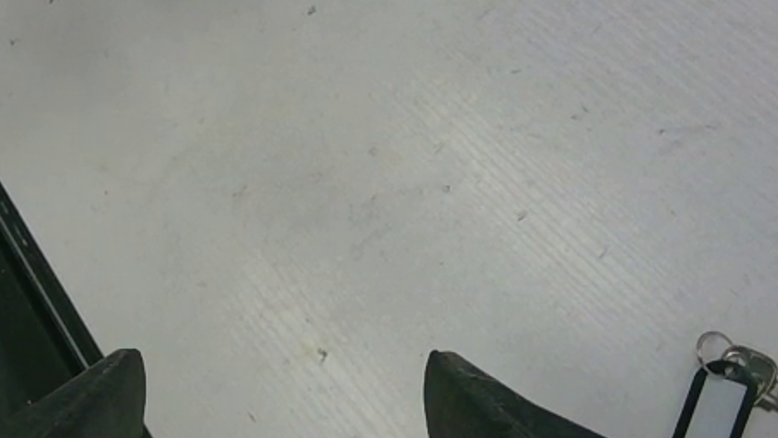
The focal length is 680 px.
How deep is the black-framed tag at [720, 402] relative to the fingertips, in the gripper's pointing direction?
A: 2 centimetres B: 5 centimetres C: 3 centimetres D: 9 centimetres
B
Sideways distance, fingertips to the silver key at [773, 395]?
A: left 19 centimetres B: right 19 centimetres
B
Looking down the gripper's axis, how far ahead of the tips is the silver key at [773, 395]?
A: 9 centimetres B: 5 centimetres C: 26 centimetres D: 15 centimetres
B
